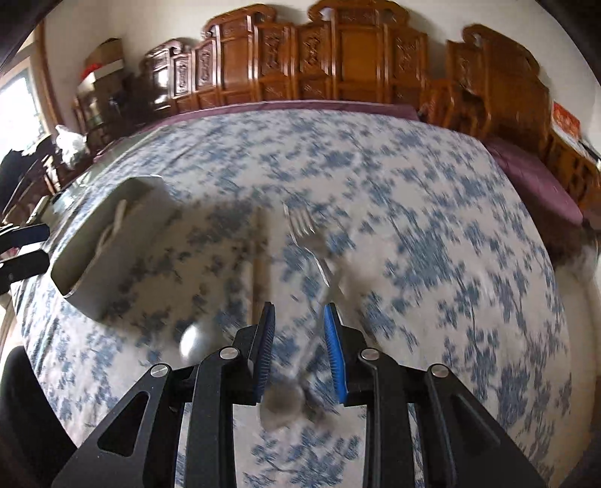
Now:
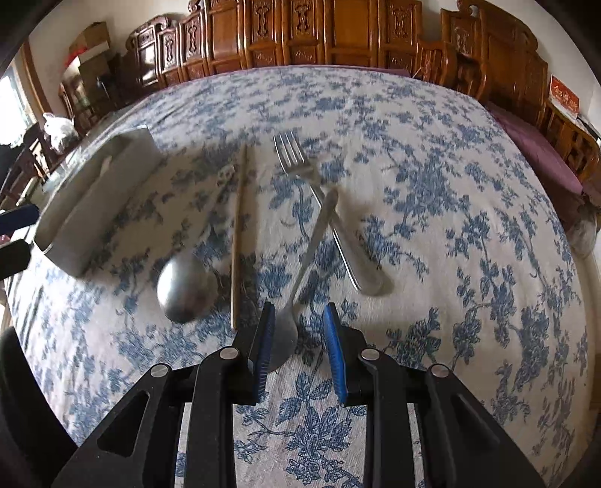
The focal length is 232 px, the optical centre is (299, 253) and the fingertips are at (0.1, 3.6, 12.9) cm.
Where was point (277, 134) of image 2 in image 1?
[288, 196]
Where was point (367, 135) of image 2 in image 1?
[373, 200]
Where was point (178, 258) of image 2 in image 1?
[200, 324]
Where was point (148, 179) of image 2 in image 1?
[163, 232]
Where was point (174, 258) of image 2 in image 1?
[196, 323]
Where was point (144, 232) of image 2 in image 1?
[163, 289]
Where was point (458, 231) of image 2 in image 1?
[449, 302]
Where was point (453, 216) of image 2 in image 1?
[447, 286]
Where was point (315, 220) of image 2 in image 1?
[321, 296]
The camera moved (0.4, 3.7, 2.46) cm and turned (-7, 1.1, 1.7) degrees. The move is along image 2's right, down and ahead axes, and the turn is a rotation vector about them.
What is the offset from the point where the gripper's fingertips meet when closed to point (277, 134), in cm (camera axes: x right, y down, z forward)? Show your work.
Same point in image 1: (288, 196)
Lens distortion: too large to triangulate
Estimated depth ≈ 25.4 cm
Right of the camera ≈ -2.6 cm
Down from the camera ≈ -14.5 cm
Offset = (right, down, depth) - fingertips = (-2.6, -14.5, 25.4) - (0.1, 3.6, 12.9) = (-2.7, -18.1, 12.5) cm
Would closing now pinch that exact spot? no
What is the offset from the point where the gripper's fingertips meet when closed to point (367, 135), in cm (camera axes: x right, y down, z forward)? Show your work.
Same point in image 1: (373, 200)
Lens distortion: too large to triangulate
Estimated depth ≈ 24.0 cm
Right of the camera ≈ 8.1 cm
Down from the camera ≈ -13.9 cm
Offset = (right, down, depth) - fingertips = (8.1, -13.9, 24.0) - (0.1, 3.6, 12.9) = (8.0, -17.5, 11.1) cm
Would closing now pinch that exact spot? no
